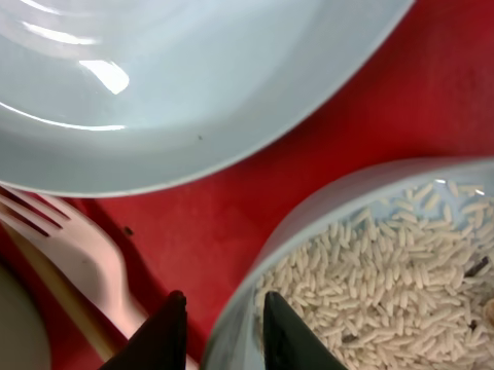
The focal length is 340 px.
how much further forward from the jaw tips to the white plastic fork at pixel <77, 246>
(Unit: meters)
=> Close to 0.028 m.
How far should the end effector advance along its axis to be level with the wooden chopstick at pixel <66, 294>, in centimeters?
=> Approximately 2.4 cm.
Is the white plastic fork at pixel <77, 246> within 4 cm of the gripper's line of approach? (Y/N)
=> N
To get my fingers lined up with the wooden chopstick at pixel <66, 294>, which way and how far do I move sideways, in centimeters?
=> 6.0 cm left, approximately.
